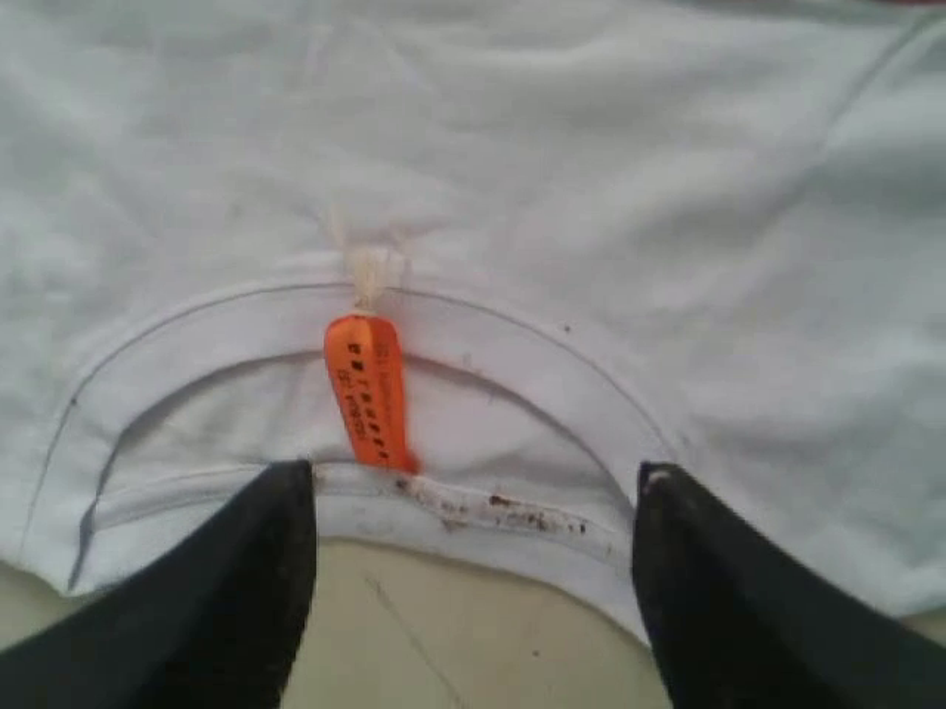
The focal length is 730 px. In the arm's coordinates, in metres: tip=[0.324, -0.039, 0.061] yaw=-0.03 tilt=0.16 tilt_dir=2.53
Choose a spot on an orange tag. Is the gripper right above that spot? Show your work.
Orange tag: pixel (362, 347)
Where the gripper would land: (517, 349)
Error right in the picture ≈ -0.039 m
Error up in the picture ≈ 0.005 m
Picture right, in the arm's axes = (cos(yaw), sin(yaw)) = (cos(-0.03), sin(-0.03)) = (1.000, -0.030)
Picture up, in the arm's axes = (-sin(yaw), cos(yaw)) = (0.030, 1.000)
Move = error right × picture right + error up × picture up = -0.039 × (1.000, -0.030) + 0.005 × (0.030, 1.000) = (-0.039, 0.006) m
New position = tip + move = (0.324, -0.039) + (-0.039, 0.006) = (0.285, -0.033) m
Length of the move = √((-0.039)² + 0.006²) = 0.039 m
Lined up (within 0.02 m)? 0.039 ≥ 0.02, so no
